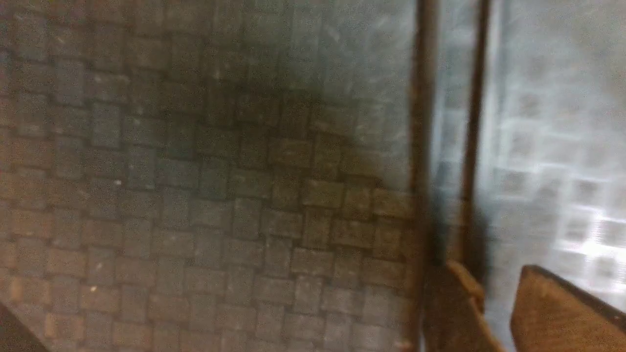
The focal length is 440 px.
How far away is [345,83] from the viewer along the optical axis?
4.85 inches

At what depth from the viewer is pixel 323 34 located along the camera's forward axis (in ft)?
0.40

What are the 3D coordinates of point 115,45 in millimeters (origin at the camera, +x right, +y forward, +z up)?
(-57, 123, 38)

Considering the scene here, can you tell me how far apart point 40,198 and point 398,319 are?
0.11 meters

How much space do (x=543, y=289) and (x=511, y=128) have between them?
0.05 m

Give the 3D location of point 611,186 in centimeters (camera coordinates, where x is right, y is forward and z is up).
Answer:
(8.2, 12.7, -0.1)

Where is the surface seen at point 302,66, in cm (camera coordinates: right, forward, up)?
(-0.5, 12.3, 3.3)

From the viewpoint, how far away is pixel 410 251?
0.13 m

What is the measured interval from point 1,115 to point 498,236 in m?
0.15

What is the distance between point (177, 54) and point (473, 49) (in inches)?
3.18

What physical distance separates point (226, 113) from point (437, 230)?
70 mm

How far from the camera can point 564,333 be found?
0.09 metres

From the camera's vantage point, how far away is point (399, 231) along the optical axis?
13.1 cm

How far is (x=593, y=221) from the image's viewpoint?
0.13 m

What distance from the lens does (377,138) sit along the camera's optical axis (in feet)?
0.41

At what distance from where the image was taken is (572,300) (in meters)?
0.09

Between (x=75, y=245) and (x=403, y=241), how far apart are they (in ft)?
0.32

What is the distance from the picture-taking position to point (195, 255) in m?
0.13
